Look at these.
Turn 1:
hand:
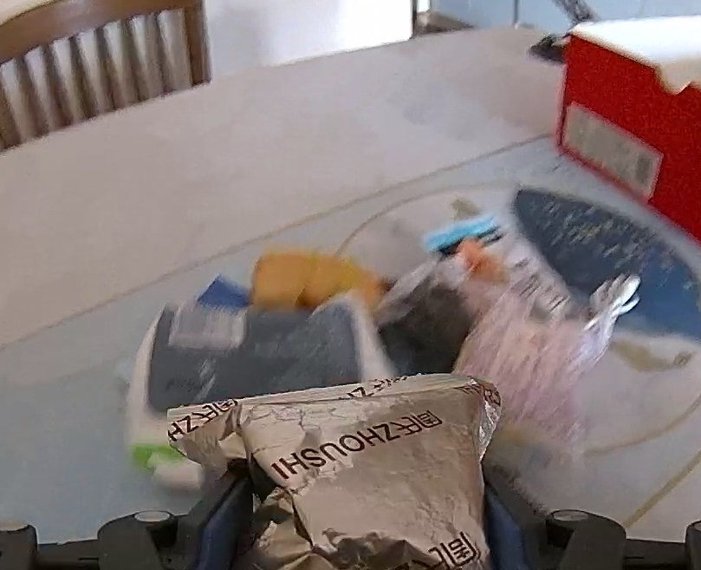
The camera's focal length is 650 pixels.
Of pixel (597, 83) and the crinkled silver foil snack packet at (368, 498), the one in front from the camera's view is the crinkled silver foil snack packet at (368, 498).
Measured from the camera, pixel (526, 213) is 17.3 inches away.
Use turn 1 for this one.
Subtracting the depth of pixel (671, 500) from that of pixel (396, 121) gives 11.8 inches.
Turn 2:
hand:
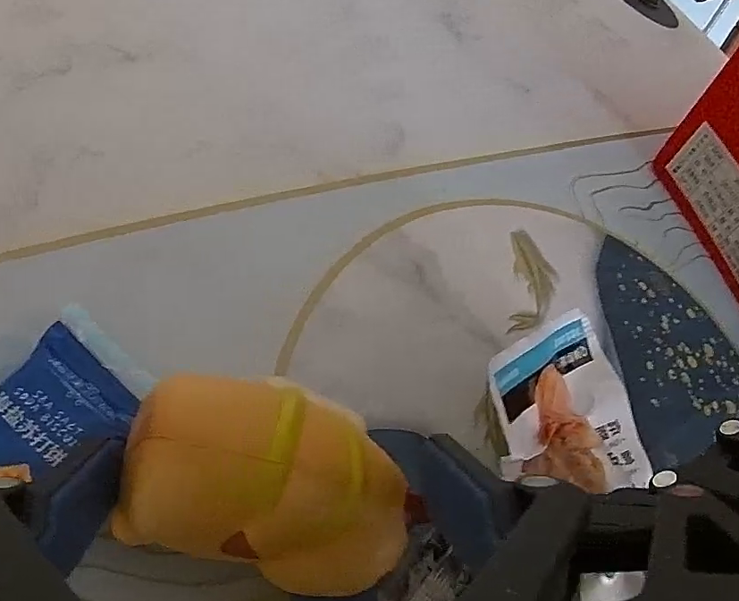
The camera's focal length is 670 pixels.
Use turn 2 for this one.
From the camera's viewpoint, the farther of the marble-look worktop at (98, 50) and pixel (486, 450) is the marble-look worktop at (98, 50).
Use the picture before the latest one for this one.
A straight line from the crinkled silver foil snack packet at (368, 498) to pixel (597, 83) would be 17.0 inches long.
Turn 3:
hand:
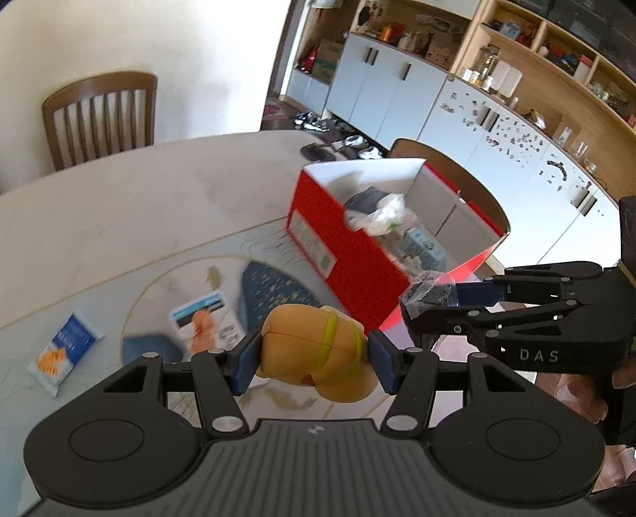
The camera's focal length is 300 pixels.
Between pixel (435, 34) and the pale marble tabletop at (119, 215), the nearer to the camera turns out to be the pale marble tabletop at (119, 215).
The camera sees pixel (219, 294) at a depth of 12.8 inches.
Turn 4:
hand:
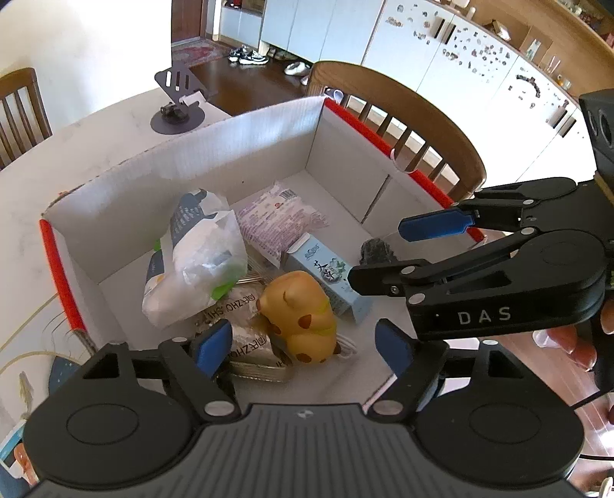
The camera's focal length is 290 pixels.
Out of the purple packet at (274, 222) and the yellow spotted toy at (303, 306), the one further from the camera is the purple packet.
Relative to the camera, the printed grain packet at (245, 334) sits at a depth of 7.7 inches.
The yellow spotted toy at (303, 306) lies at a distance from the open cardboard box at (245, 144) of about 6.1 inches.
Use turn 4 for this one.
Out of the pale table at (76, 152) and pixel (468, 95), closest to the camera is the pale table at (76, 152).
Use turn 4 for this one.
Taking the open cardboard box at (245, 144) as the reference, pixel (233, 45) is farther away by 73.7 inches.
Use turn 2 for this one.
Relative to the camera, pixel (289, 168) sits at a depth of 10.0 inches.
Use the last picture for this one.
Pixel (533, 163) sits 46.7 inches from the camera.
